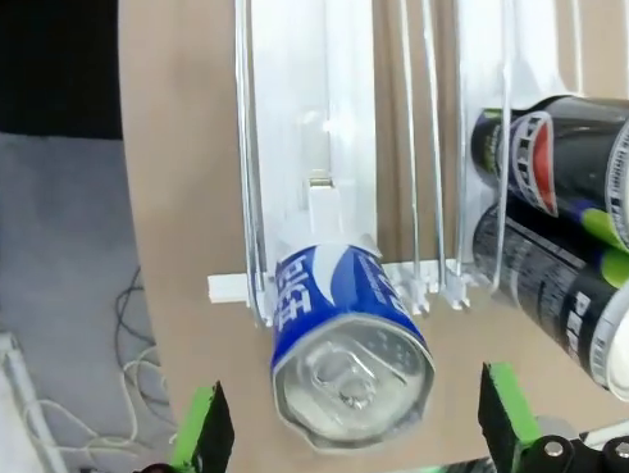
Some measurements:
The blue can seen at (331, 312) has a depth from the camera of 13.6 centimetres.
Seen from the camera, the dispenser seen at (340, 80) lies at a depth of 24.5 centimetres.
Between pixel (449, 373) and pixel (71, 365), the one lying at greater depth is pixel (71, 365).
Pixel (367, 123) appears at a camera distance of 25.1 centimetres.
Pixel (110, 183) sits 114.9 centimetres from the camera.
The camera is separated from pixel (610, 305) by 13.9 centimetres.
